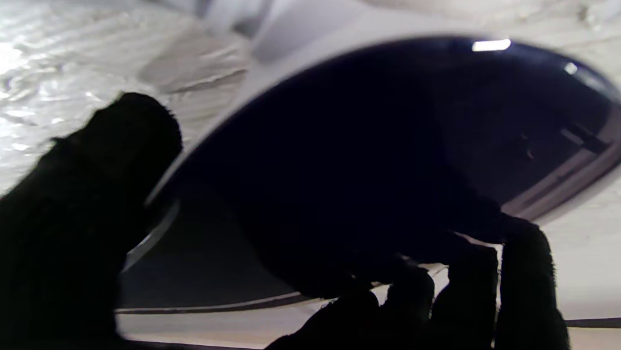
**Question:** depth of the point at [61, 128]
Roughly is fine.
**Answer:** 4 in

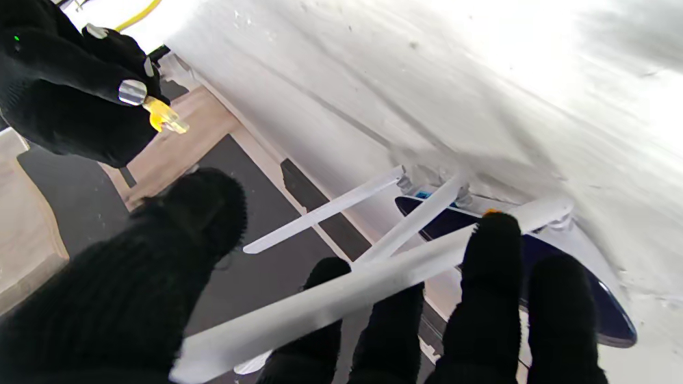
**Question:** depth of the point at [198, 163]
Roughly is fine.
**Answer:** 34 in

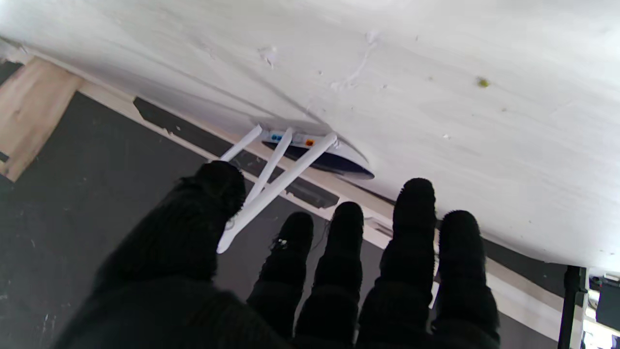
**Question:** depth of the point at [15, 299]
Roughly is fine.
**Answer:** 23 in

